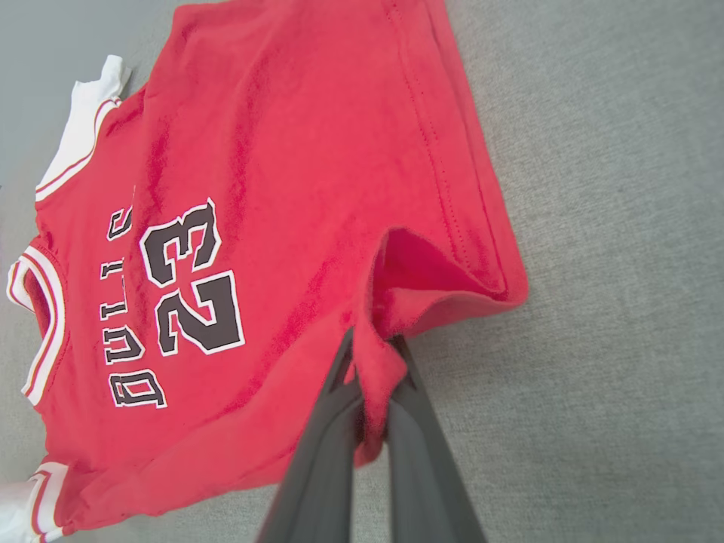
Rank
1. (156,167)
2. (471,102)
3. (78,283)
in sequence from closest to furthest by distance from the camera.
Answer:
(471,102), (156,167), (78,283)

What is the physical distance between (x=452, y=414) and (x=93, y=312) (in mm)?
267

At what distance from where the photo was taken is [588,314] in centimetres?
12.7

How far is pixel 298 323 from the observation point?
6.71 inches

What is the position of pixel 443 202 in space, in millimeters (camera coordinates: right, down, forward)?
(32, -28, 148)

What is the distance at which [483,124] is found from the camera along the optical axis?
0.487ft

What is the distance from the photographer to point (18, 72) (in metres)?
0.596

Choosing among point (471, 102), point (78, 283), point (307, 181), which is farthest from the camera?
point (78, 283)

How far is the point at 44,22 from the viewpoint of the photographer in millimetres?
530

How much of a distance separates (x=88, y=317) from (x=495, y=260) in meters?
0.290

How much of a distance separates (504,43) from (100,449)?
1.131ft

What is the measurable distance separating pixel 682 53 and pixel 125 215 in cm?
31.3

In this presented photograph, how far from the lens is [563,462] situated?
0.128 metres

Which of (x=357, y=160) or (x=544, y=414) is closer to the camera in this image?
(x=544, y=414)

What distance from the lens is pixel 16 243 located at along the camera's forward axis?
15.87 inches

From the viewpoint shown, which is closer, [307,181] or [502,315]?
[502,315]

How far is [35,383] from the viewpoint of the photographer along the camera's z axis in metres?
0.304

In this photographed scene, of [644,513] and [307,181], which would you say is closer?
[644,513]

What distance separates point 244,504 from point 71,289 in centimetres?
22.0

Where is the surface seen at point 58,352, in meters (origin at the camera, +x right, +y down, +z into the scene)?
(-0.242, 0.065, 0.290)

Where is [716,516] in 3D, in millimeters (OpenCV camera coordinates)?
(109, 75, 106)

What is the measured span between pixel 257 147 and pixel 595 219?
0.518 feet

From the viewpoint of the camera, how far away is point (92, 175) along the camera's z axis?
0.294m
